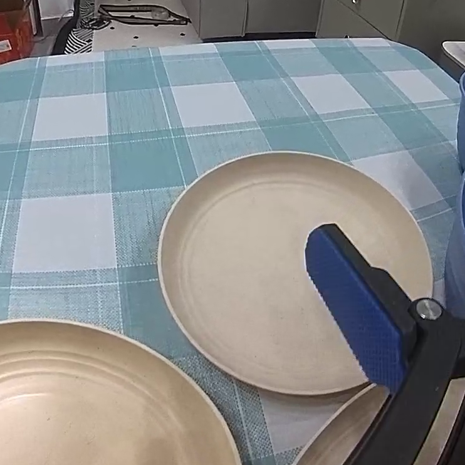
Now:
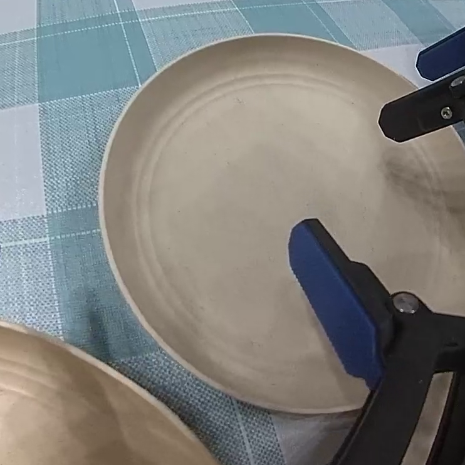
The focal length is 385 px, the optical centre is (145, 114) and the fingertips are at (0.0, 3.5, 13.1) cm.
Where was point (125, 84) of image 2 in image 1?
[175, 185]
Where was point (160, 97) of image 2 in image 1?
[200, 194]
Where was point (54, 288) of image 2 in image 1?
[121, 314]
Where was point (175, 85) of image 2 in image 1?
[211, 186]
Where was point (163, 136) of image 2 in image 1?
[201, 221]
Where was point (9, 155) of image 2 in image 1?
[90, 227]
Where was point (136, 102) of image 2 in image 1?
[183, 197]
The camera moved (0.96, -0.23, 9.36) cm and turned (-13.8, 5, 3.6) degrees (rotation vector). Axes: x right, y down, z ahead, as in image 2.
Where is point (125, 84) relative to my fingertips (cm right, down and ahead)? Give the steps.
In image 1: (175, 185)
Lens distortion: small
With the camera's turn undone = (175, 185) rotated by (13.8, -5, -3.6) degrees = (142, 90)
Disparity in x = 142 − 125 = 17 px
Pixels from centre = 142 − 145 = -3 px
Depth = (focal length × move right − pixels from centre × move ahead) ÷ disparity = (385 × 0.96 − (-3) × 9.36) ÷ 17 = (369.6 − (-28.08)) ÷ 17 = 397.68 ÷ 17 = 23.4 cm
Right of the camera = (x − centre x) × depth ÷ focal length = (125 − 145) × 23.4 ÷ 385 = -1.2 cm
Down from the camera = (y − centre y) × depth ÷ focal length = (84 − 114) × 23.4 ÷ 385 = -1.8 cm
From the fingertips = (right, down, depth) − fingertips = (-1.2, -1.8, 23.4) − (0.0, 3.5, 13.1) = (-1.2, -5.3, 10.3) cm
Is that point where the fingertips would close? no
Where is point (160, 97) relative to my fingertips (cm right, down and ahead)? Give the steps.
In image 1: (200, 194)
Lens distortion: small
With the camera's turn undone = (200, 194) rotated by (13.8, -5, -3.6) degrees = (167, 97)
Disparity in x = 167 − 160 = 7 px, too small to triangulate
Depth ≈ 19.5 cm
Right of the camera = (x − centre x) × depth ÷ focal length = (160 − 145) × 19.5 ÷ 385 = 0.8 cm
Down from the camera = (y − centre y) × depth ÷ focal length = (97 − 114) × 19.5 ÷ 385 = -0.9 cm
From the fingertips = (right, down, depth) − fingertips = (0.8, -0.9, 19.5) − (0.0, 3.5, 13.1) = (0.8, -4.4, 6.4) cm
Is that point where the fingertips would close? no
